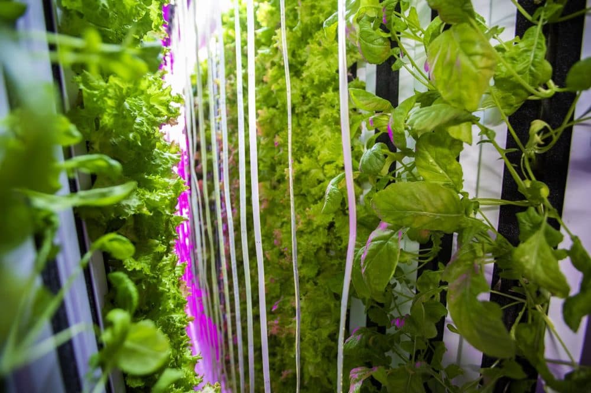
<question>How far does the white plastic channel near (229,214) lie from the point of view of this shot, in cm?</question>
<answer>Roughly 174.7 cm.</answer>
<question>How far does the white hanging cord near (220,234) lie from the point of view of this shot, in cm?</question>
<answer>Roughly 200.1 cm.</answer>
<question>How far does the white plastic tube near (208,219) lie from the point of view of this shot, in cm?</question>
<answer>Roughly 215.8 cm.</answer>
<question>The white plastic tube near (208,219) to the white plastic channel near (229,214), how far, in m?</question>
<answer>Roughly 0.454 m in a straight line.</answer>
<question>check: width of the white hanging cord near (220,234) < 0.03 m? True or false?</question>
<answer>True.</answer>
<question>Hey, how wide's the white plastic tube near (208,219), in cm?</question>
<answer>1.4 cm, roughly.</answer>
